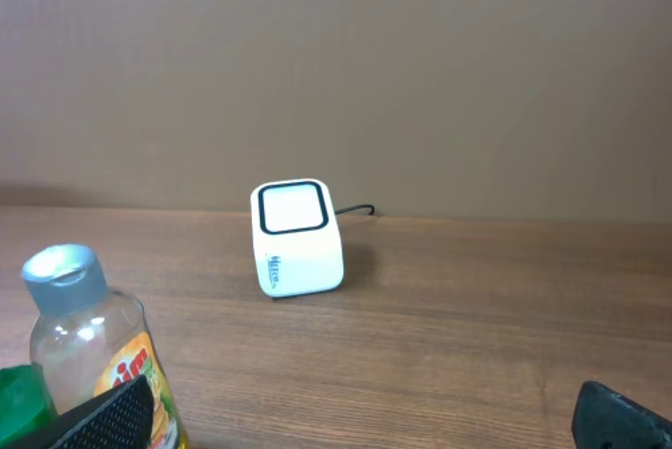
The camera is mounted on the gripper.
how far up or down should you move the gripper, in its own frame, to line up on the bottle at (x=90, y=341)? 2.5 inches down
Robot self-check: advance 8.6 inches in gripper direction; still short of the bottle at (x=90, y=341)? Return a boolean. false
